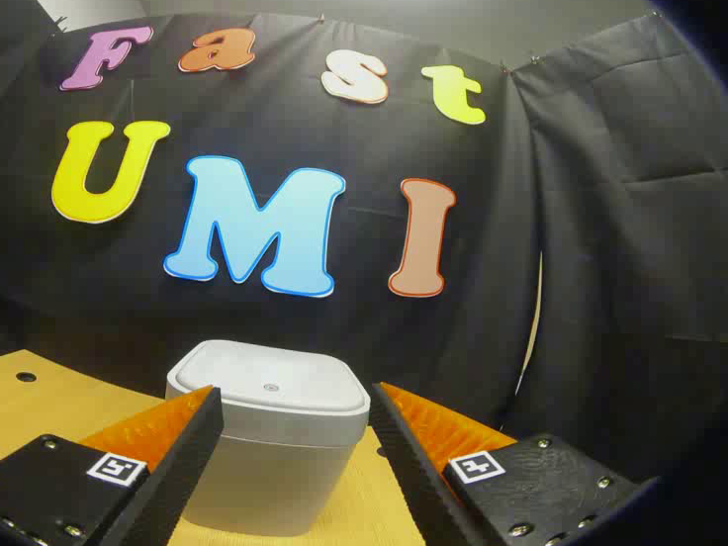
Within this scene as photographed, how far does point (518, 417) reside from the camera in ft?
2.155

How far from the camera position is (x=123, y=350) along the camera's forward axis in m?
0.534

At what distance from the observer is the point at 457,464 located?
0.255 ft

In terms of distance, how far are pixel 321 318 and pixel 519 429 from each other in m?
0.612

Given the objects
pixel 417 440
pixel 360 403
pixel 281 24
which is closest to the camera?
pixel 417 440

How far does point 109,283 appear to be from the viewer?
1.666 feet

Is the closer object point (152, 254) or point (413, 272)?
point (152, 254)

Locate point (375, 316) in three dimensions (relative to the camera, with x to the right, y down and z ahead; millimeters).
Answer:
(27, 108, 690)

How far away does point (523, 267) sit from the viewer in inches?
28.91

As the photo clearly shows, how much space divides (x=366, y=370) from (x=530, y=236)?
1.824 feet

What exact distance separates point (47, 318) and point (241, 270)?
53.8 cm

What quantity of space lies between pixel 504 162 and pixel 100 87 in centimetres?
115.1

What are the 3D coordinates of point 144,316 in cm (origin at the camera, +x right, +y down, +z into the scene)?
(-45.3, 11.2, 53.7)

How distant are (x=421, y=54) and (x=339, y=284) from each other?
0.868 metres

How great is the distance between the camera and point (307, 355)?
422 millimetres

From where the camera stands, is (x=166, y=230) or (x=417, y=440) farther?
(x=166, y=230)

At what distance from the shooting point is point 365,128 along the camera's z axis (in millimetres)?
680

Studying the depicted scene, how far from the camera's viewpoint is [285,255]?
1.949 ft

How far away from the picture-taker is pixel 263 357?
366 millimetres

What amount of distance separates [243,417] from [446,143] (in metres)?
0.798

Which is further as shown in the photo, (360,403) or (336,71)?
(336,71)

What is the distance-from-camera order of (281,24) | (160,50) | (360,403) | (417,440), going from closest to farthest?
(417,440), (360,403), (160,50), (281,24)

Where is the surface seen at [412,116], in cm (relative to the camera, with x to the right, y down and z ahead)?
(14.9, -45.6, 72.4)
